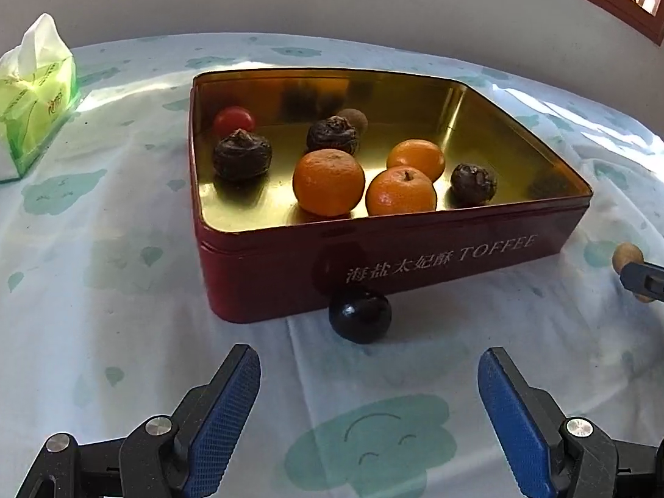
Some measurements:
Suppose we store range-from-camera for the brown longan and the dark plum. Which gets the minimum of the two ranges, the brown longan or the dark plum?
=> The dark plum.
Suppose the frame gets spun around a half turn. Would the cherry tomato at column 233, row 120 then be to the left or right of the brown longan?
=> Right.
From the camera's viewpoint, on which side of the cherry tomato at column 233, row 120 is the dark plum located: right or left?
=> Right.
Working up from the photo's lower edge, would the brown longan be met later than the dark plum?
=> Yes.
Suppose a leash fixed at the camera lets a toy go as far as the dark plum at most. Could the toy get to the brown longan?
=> No.
